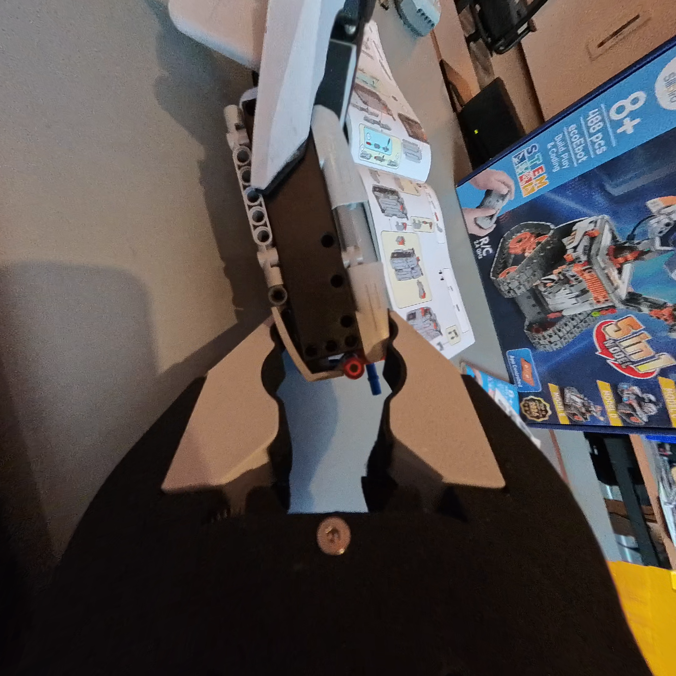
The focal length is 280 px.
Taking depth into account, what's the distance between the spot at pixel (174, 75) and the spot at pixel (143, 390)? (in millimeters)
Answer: 166 mm
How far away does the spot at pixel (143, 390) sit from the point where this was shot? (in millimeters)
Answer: 116 mm
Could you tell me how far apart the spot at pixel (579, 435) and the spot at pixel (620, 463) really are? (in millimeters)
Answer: 1333 mm
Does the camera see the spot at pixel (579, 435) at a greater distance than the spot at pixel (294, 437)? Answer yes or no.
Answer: Yes
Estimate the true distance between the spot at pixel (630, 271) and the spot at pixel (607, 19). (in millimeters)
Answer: 7004 mm
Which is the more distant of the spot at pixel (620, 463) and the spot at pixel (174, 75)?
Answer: The spot at pixel (620, 463)
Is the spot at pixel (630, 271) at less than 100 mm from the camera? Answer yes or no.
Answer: No
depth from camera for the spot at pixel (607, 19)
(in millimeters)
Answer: 4121 mm
